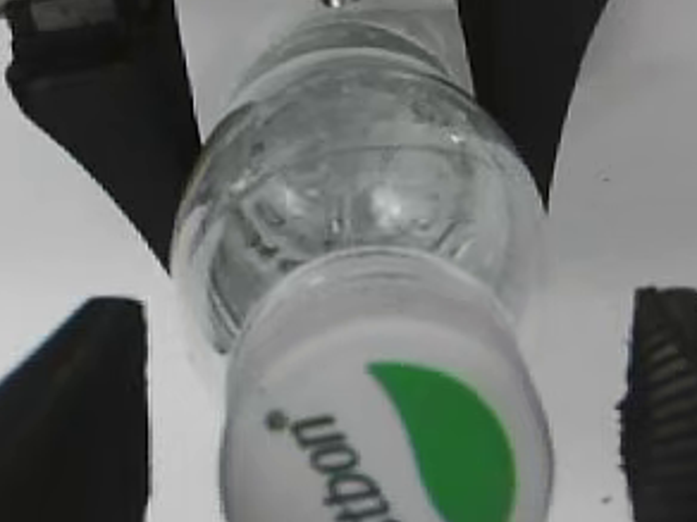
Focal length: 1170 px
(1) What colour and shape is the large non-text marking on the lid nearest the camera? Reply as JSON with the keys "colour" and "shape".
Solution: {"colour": "green", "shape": "leaf-like, with a pointed tip and a curved, rounded side"}
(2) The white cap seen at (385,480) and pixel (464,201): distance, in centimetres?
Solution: 6.2
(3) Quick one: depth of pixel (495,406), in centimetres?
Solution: 10.7
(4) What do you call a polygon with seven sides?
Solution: A heptagon
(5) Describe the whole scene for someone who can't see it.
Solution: A clear, transparent bottle-like container with a white lid is seen from above, with the lid closest to the camera and carrying dark lettering and a green shape. Black parts, probably of a gripper, appear around it at the sides and top. The background is a plain, pale surface with a few tiny dark specks.
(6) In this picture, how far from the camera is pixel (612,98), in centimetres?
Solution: 28.1
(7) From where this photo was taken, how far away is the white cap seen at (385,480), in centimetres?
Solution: 10.7
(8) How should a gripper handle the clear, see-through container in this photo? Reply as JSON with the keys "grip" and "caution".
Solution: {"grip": "close evenly on opposite sides with gentle force", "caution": "avoid squeezing hard, as the transparent walls may deform or crack"}
